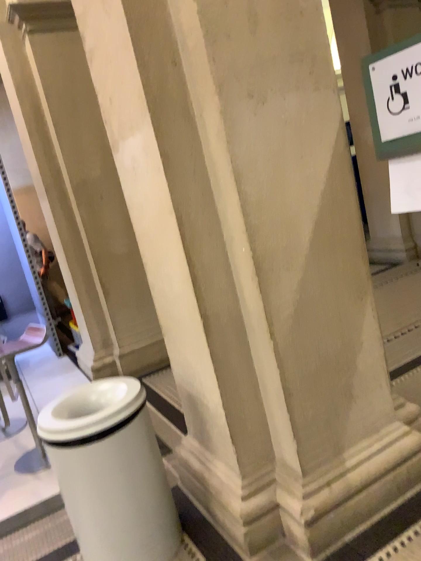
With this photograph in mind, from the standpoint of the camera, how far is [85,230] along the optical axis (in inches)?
161

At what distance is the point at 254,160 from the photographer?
1696 millimetres

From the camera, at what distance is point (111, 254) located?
418 centimetres

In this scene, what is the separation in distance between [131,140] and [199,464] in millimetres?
1504

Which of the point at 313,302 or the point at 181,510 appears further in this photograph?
the point at 181,510

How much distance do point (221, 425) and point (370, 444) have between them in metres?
0.66

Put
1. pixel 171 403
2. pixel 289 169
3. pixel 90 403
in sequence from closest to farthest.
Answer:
pixel 289 169
pixel 90 403
pixel 171 403

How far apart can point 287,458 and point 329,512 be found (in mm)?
264

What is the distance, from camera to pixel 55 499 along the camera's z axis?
259 centimetres

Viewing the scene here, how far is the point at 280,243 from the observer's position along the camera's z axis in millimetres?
1771

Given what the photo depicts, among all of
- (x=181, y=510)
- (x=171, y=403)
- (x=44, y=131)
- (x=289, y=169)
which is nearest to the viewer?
(x=289, y=169)

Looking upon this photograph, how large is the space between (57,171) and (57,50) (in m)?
0.98

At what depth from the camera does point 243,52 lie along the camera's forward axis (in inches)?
64.8

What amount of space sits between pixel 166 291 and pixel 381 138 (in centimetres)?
109

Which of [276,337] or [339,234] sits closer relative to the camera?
[276,337]

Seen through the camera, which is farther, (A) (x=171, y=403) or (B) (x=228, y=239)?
(A) (x=171, y=403)

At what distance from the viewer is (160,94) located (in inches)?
66.9

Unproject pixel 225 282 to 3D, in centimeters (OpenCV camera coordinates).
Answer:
(6, 2, 187)

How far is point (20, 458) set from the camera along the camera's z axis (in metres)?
3.04

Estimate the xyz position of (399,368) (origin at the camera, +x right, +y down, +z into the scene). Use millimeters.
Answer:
(1309, 623, 3256)

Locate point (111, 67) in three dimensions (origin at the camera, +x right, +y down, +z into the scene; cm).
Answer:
(-40, -84, 186)

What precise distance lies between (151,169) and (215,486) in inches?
55.5

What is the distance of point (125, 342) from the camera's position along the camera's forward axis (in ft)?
13.8
